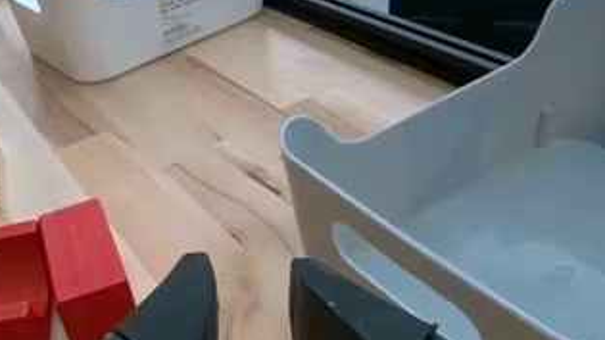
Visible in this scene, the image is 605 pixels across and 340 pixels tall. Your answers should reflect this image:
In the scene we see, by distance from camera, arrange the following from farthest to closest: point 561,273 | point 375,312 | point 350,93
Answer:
point 350,93, point 561,273, point 375,312

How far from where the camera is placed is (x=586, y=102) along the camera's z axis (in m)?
0.34

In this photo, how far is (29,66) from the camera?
47.0 centimetres

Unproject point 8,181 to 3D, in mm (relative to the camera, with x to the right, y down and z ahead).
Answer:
(-173, 7, 345)

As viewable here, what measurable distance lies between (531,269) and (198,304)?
0.23m

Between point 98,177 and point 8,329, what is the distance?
13.0cm

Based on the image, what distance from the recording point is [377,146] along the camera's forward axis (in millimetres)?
270

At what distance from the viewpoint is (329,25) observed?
19.24 inches

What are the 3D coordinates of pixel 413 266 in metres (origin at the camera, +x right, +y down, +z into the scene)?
(0.031, 0.028, 0.187)

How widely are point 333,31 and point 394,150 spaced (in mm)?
228

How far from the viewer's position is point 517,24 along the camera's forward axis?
7.549 ft

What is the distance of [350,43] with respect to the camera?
0.47 metres

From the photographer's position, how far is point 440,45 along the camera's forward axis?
1.400 ft

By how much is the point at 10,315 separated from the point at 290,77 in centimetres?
25.7

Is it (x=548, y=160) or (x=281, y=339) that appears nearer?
(x=281, y=339)

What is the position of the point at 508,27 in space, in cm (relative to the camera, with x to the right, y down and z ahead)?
(70.3, -49.7, 232.6)

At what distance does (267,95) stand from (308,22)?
11.7 cm

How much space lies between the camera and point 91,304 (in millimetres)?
238

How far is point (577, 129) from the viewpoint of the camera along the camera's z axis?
35.1 centimetres

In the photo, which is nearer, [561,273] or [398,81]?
[561,273]

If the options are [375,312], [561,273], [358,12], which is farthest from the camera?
[358,12]

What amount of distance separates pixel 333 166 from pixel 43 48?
310mm
